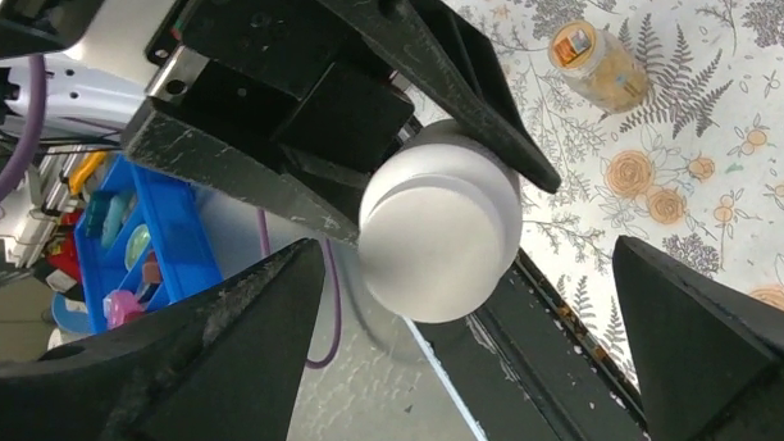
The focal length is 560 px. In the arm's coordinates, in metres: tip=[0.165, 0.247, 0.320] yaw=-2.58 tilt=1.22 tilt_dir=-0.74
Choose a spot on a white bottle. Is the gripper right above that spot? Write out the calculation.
White bottle: at (440, 209)
Spot straight below the gripper: (467, 246)
Offset right in the image: about -0.001 m
Offset up in the image: about 0.009 m
Image right, in the arm's axes = (cos(yaw), sin(yaw)) = (cos(-2.58), sin(-2.58)) = (-0.846, -0.533)
Image up, in the arm's axes = (-sin(yaw), cos(yaw)) = (0.533, -0.846)
Move = offset right * image right + offset up * image up = -0.001 * (-0.846, -0.533) + 0.009 * (0.533, -0.846) = (0.006, -0.007) m
Goal = tip + move = (0.165, 0.247) + (0.006, -0.007) = (0.171, 0.240) m
Length of the move = sqrt(0.006^2 + (-0.007)^2) = 0.009 m
Lined up (within 0.02 m)? 0.009 < 0.02, so yes
